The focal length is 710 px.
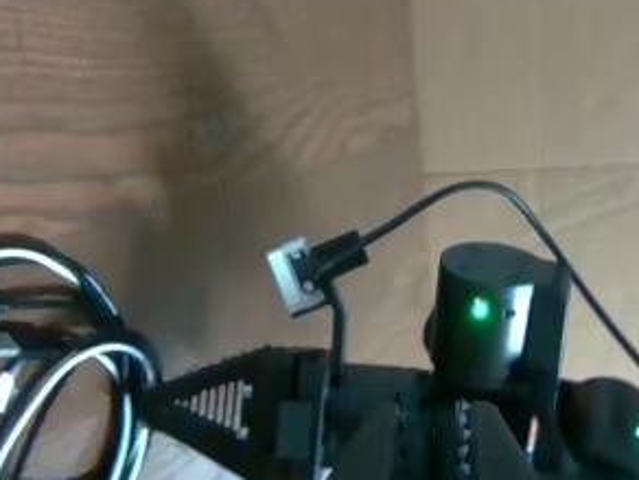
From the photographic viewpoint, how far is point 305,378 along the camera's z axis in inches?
14.51

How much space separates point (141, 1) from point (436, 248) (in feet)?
2.123

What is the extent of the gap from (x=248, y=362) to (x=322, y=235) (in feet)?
1.028

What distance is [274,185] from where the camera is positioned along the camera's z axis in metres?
0.595

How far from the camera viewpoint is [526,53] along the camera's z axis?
0.892 metres

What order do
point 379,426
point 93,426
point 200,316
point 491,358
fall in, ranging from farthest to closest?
point 200,316 > point 93,426 > point 491,358 > point 379,426

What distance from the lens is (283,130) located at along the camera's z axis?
60.7 cm

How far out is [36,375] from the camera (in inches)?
14.53

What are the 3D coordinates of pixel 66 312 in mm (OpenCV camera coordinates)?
(-126, 36, 388)

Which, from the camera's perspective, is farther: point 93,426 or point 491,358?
point 93,426

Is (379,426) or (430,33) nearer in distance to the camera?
(379,426)

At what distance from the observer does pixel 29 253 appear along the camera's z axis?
35.7 cm

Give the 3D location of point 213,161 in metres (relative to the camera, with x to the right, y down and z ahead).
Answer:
(-0.071, -0.056, 0.510)

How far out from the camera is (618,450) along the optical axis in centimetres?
33.4

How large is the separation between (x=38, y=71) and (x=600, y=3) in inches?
28.18

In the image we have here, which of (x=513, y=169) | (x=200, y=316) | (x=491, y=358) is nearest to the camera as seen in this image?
(x=491, y=358)

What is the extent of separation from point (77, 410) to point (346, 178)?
399mm

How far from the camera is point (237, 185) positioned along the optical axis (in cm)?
54.1

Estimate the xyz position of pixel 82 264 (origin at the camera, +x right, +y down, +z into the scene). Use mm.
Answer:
(-122, 12, 399)

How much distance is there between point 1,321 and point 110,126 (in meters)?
0.122

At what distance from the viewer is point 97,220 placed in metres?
0.408

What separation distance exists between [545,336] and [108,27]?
29.1 centimetres

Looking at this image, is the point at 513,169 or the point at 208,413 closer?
the point at 208,413
